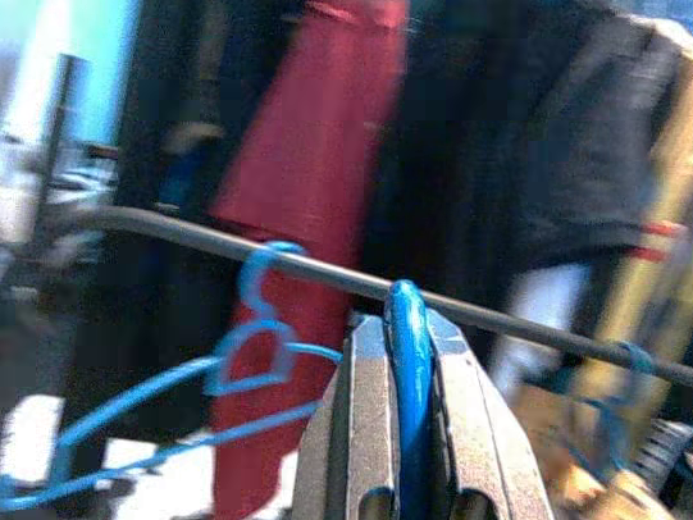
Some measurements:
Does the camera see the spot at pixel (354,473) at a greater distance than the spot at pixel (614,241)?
no

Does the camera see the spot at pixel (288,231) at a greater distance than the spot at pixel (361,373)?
yes

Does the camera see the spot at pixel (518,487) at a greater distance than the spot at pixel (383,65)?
no

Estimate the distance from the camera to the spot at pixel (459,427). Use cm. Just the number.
7.4

